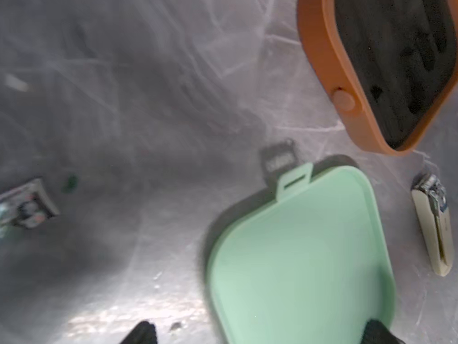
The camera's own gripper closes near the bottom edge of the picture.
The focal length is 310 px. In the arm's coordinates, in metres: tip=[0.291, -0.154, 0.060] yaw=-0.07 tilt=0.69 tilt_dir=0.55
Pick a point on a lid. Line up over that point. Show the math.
Lid: at (297, 275)
Where the gripper would land: (207, 279)
Error right in the image ≈ 0.051 m
Error up in the image ≈ -0.011 m
Image right, in the arm's axes = (cos(yaw), sin(yaw)) = (cos(-0.07), sin(-0.07)) = (0.998, -0.070)
Image up, in the arm's axes = (-sin(yaw), cos(yaw)) = (0.070, 0.998)
Move = error right × image right + error up × image up = 0.051 × (0.998, -0.070) + (-0.011) × (0.070, 0.998) = (0.050, -0.015) m
New position = tip + move = (0.291, -0.154) + (0.050, -0.015) = (0.341, -0.169) m
Distance to move = √(0.050² + (-0.015)²) = 0.052 m
Lined up to begin with (within 0.02 m)? 0.052 ≥ 0.02, so no
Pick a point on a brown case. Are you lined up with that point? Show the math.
Brown case: at (324, 52)
Where the gripper would land: (207, 279)
Error right in the image ≈ 0.053 m
Error up in the image ≈ 0.094 m
Image right, in the arm's axes = (cos(yaw), sin(yaw)) = (cos(-0.07), sin(-0.07)) = (0.998, -0.070)
Image up, in the arm's axes = (-sin(yaw), cos(yaw)) = (0.070, 0.998)
Move = error right × image right + error up × image up = 0.053 × (0.998, -0.070) + 0.094 × (0.070, 0.998) = (0.059, 0.090) m
New position = tip + move = (0.291, -0.154) + (0.059, 0.090) = (0.350, -0.064) m
Distance to move = √(0.059² + 0.090²) = 0.108 m
Lined up (within 0.02 m)? 0.108 ≥ 0.02, so no
